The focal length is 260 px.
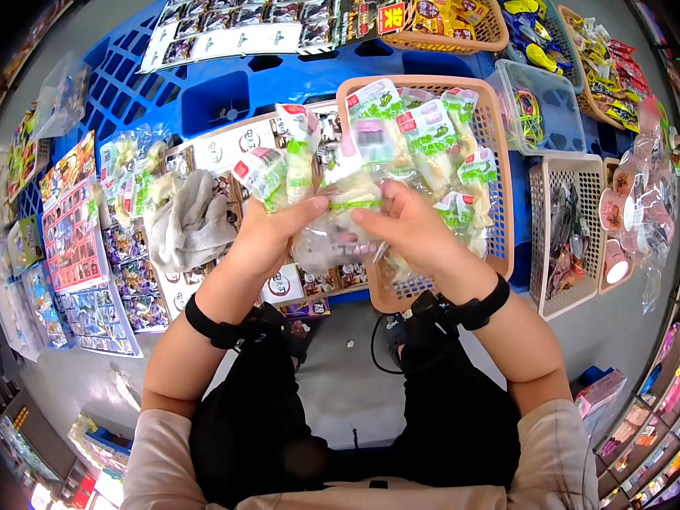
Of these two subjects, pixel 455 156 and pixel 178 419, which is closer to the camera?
pixel 178 419

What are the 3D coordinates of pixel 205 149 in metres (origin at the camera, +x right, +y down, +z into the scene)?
(-0.232, -0.182, 0.379)

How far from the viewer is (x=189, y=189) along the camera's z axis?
0.347 m

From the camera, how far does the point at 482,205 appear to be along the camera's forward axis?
35.3 centimetres

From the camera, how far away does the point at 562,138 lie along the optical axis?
384 mm

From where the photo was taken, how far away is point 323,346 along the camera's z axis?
0.633 metres

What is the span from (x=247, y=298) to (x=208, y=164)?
27.2 centimetres

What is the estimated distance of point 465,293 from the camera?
0.773 ft

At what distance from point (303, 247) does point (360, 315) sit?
10.75 inches

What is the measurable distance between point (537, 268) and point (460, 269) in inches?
14.01

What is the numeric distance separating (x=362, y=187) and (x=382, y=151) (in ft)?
0.133

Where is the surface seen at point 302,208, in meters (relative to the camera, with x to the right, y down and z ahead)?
(-0.034, -0.041, 0.229)

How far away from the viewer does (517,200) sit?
1.421 ft

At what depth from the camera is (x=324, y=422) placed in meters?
0.673

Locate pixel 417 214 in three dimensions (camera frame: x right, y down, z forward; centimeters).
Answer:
(7.1, -3.8, 23.3)

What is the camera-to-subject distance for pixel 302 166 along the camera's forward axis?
0.719 ft

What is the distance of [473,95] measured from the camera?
0.322 m

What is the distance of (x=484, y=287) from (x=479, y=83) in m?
0.313

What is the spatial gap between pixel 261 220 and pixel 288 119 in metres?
0.092

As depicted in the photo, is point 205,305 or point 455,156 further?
point 455,156
